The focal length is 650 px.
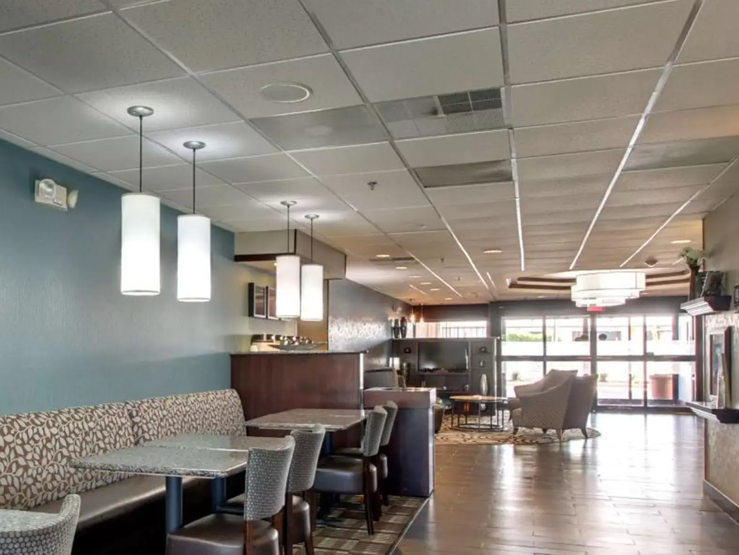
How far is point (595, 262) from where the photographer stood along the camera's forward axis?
33.1ft

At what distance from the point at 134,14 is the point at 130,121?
1.24 m

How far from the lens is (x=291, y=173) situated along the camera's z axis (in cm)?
489

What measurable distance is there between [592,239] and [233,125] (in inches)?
213

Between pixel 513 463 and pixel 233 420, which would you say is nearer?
pixel 233 420

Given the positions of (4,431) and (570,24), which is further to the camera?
(4,431)

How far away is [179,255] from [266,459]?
1.58m

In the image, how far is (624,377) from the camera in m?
15.9

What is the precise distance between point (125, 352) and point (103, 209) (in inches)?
44.9

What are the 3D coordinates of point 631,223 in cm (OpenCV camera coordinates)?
(260, -50, 707)

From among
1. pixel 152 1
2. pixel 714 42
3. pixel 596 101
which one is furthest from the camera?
pixel 596 101

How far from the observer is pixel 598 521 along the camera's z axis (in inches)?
214

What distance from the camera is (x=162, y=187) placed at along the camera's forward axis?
5175 millimetres

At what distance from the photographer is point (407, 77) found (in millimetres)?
3291

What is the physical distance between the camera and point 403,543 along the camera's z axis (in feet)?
15.3

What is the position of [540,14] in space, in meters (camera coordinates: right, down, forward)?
(0.64, -1.00, 2.75)

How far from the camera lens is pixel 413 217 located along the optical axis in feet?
21.3

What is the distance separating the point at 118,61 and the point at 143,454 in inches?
77.8

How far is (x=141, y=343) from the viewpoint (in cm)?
527

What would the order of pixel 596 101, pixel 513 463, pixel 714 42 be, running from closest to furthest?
1. pixel 714 42
2. pixel 596 101
3. pixel 513 463

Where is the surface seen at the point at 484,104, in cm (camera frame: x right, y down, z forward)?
(59, -90, 370)

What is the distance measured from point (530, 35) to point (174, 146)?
2294mm

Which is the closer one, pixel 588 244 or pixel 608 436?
pixel 588 244
